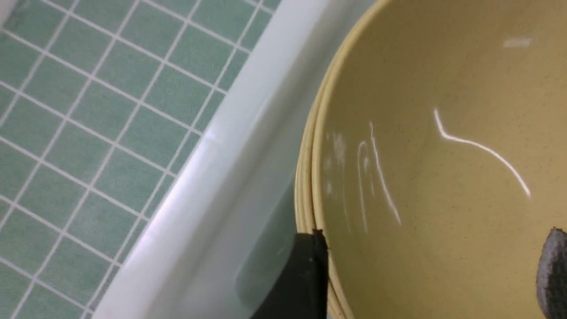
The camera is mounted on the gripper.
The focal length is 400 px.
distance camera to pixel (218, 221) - 0.196 m.
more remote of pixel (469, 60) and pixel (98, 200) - Pixel (98, 200).
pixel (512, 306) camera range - 0.219 m.
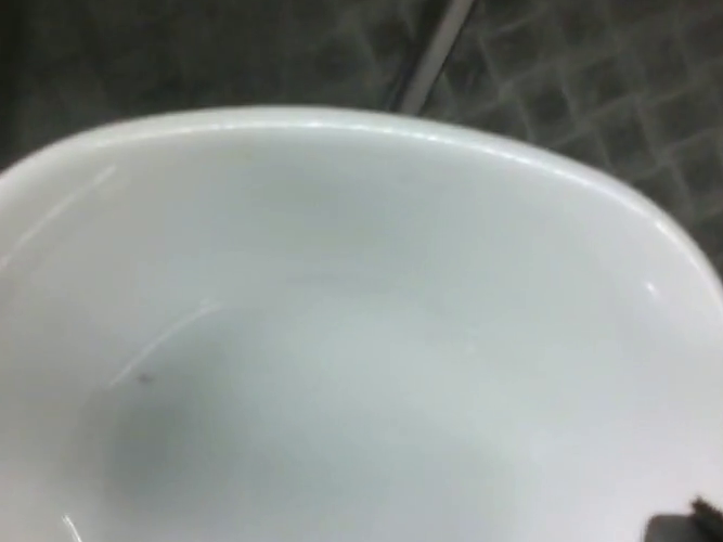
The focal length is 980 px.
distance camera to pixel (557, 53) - 0.178 m.
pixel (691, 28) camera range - 0.179 m.
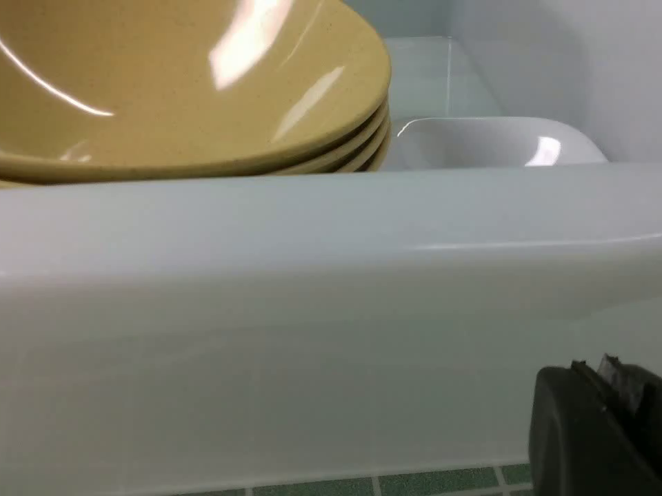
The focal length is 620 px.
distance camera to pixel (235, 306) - 0.134 m.
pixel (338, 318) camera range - 0.142 m.
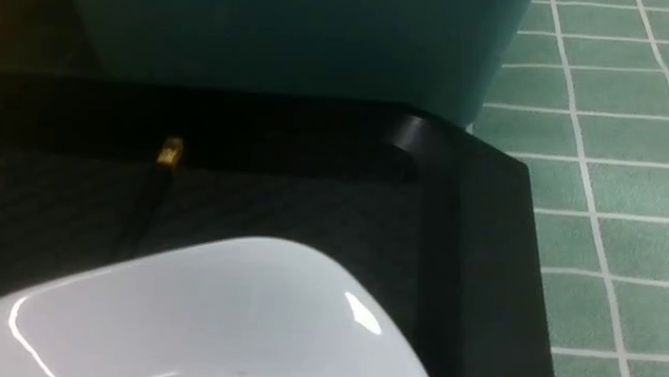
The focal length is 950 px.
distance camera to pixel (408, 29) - 0.402 m.
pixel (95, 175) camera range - 0.406 m.
